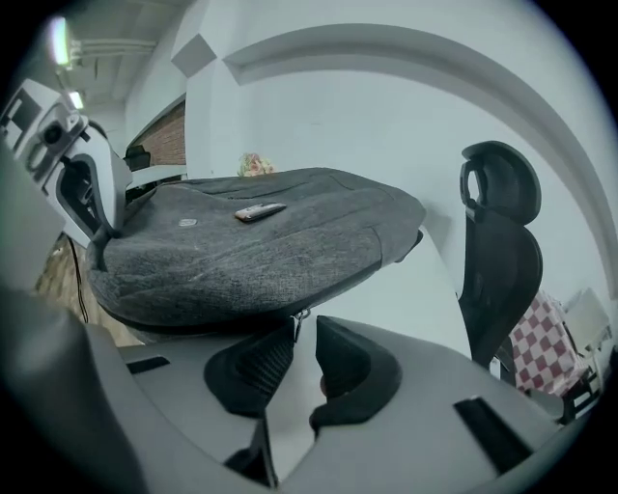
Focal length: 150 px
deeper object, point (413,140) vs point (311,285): point (413,140)
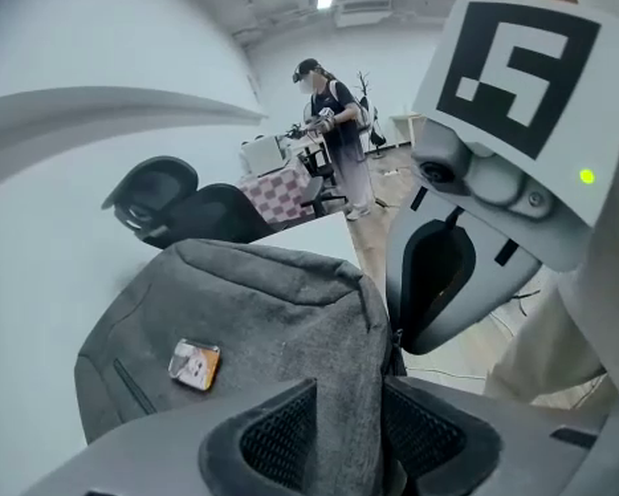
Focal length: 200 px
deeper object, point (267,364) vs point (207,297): point (207,297)
